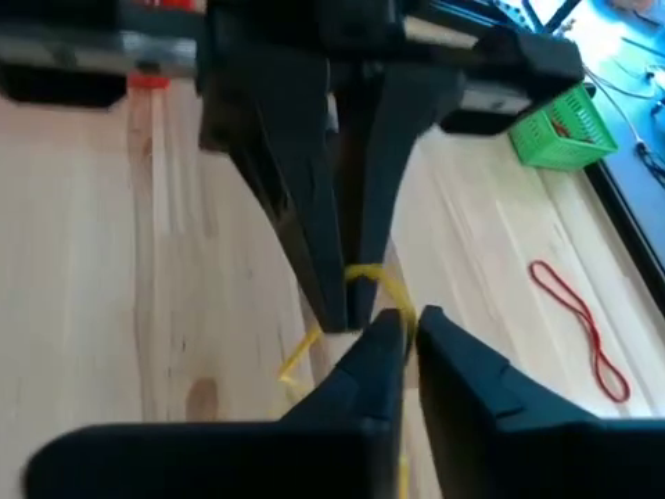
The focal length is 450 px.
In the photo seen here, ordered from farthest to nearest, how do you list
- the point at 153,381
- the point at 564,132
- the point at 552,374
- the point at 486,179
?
the point at 564,132 → the point at 486,179 → the point at 552,374 → the point at 153,381

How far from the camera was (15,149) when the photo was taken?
0.929ft

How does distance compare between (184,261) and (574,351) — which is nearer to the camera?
(184,261)

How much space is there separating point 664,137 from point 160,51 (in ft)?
12.165

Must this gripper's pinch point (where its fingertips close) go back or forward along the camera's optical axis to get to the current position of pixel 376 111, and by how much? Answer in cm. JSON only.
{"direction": "forward", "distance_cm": 1.9}

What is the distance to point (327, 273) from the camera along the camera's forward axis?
126 mm

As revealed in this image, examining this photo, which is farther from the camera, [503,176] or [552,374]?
[503,176]

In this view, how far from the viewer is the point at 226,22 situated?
0.120 m

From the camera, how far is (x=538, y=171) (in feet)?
1.629

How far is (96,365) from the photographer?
240 mm

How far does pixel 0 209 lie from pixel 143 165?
82 millimetres

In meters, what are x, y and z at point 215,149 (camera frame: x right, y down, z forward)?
(-0.038, -0.033, 0.151)

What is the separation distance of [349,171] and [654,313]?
0.466 metres

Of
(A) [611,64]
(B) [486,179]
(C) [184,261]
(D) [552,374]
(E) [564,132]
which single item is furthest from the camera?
(A) [611,64]

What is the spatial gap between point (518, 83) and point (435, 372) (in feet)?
0.409

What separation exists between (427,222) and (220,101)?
286 mm

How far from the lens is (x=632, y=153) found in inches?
103.18

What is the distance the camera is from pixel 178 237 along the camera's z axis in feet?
0.962

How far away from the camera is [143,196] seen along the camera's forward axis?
11.77 inches

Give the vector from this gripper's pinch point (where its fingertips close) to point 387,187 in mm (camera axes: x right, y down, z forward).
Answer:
(-4, -37, 24)

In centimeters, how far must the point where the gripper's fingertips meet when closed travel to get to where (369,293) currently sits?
2.6

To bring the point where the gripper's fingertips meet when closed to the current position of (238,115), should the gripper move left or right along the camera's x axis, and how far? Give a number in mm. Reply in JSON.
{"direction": "left", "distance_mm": 46}

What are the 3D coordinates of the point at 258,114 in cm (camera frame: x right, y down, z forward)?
(-1.9, -3.5, 11.8)

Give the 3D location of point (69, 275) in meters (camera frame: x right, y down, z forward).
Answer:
(-0.143, 0.014, 0.258)

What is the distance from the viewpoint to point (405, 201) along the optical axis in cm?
38.9

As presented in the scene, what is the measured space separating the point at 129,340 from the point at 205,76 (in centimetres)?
17.9

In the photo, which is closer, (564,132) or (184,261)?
(184,261)
